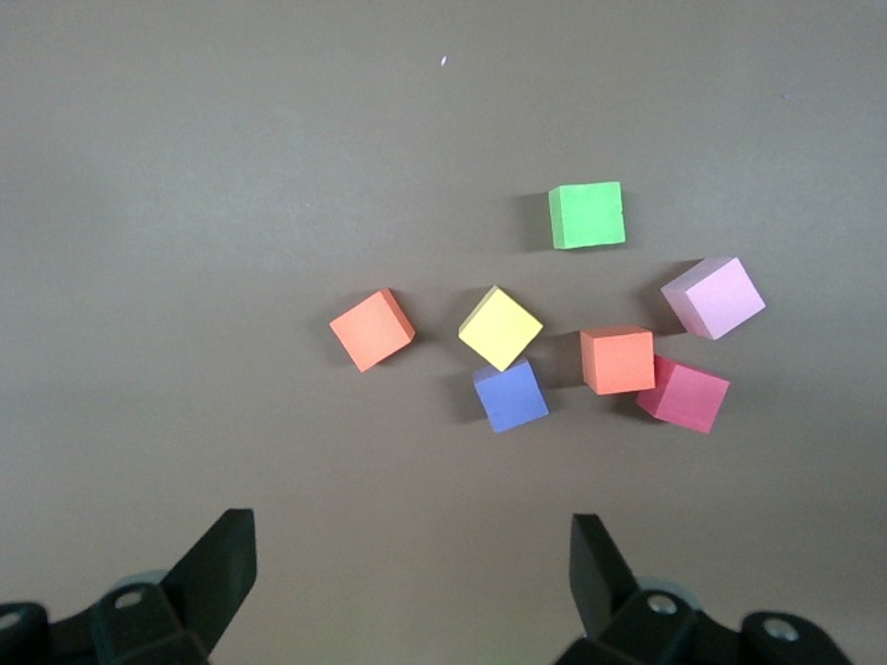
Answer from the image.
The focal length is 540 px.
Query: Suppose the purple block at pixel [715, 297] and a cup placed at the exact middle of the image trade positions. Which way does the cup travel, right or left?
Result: right
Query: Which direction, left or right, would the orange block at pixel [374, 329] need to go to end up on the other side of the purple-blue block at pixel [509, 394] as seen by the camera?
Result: right
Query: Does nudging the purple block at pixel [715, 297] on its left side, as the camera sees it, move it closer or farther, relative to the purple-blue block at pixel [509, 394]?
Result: farther
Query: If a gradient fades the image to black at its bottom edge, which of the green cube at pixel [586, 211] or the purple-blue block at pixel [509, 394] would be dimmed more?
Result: the purple-blue block
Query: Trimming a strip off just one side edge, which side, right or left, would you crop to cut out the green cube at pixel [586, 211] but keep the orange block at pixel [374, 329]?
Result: right
